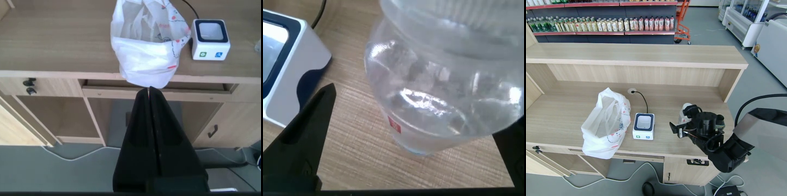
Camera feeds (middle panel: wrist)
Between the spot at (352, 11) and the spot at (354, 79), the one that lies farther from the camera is the spot at (352, 11).
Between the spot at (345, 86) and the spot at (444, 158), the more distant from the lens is the spot at (345, 86).
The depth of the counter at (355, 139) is 20.8 cm.
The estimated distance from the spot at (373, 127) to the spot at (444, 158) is 8.7 cm.
